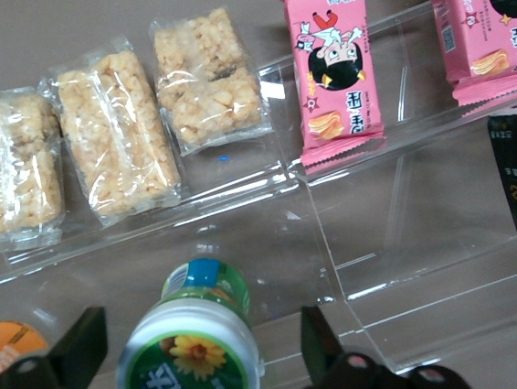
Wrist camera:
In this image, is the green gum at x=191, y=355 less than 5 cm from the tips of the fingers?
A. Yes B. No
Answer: A.
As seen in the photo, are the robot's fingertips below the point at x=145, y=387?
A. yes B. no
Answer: B.
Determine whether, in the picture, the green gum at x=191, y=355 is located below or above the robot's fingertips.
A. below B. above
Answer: A.
